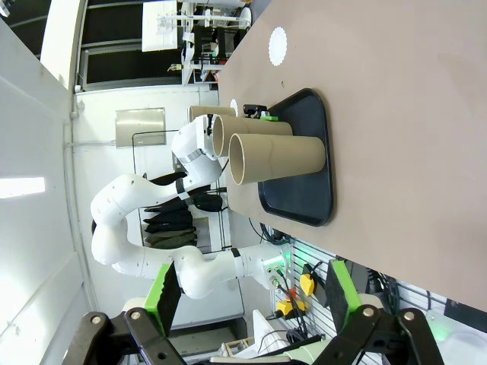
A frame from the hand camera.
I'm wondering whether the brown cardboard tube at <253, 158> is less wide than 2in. Nope
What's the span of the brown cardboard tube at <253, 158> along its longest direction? 6.8in, roughly.
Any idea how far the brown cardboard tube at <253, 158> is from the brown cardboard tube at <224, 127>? ~5.6in
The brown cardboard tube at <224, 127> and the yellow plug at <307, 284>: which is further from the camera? the yellow plug
